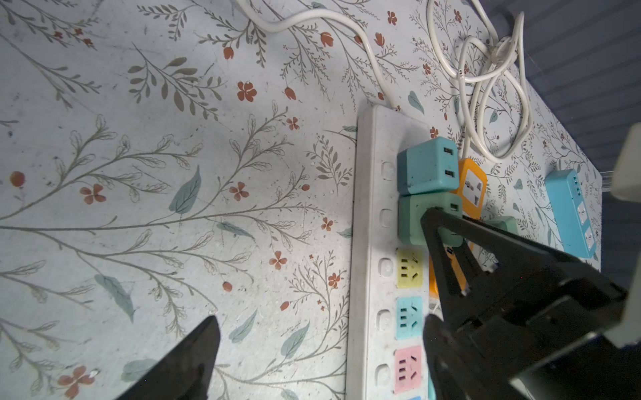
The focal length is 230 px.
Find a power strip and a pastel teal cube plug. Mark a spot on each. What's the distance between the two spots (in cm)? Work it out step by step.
Power strip: pixel (388, 372), depth ~ 19.4 cm
Pastel teal cube plug: pixel (428, 163), depth ~ 18.6 cm
Difference across the image ~ 17.1 cm
Depth difference = 19.4 - 18.6 = 0.8 cm
Straight-line distance = sqrt(difference across the image**2 + depth difference**2) = sqrt(17.1**2 + 0.8**2) = 17.1 cm
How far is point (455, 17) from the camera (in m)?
0.339
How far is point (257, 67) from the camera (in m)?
0.196
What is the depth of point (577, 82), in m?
0.452
